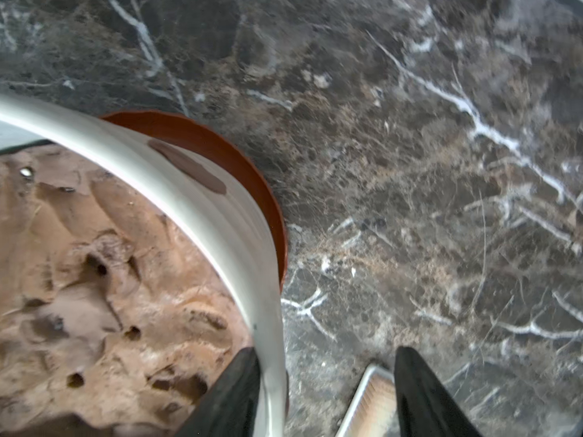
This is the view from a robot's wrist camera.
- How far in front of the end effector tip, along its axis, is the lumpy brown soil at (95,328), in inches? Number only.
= 1.1
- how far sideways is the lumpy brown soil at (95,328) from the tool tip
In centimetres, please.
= 11.1 to the left
